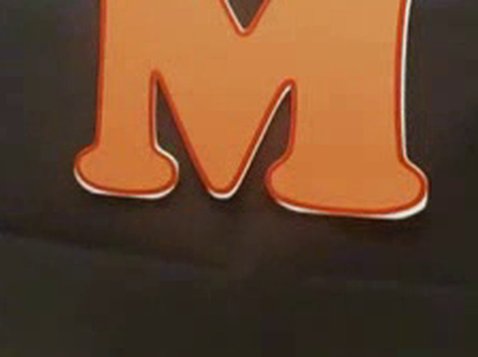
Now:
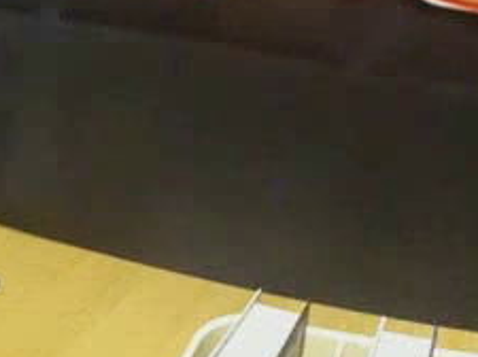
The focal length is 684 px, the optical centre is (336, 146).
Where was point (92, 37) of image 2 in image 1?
[16, 244]
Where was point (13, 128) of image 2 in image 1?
out of view
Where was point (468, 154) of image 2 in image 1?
[344, 334]
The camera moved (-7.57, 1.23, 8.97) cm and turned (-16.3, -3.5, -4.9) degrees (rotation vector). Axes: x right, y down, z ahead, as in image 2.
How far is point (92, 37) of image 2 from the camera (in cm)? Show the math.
In image 1: (16, 244)
Lens distortion: too large to triangulate
Depth ≈ 64.3 cm
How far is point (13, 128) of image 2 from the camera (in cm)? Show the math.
In image 1: out of view, so can't triangulate
Depth ≈ 72.2 cm
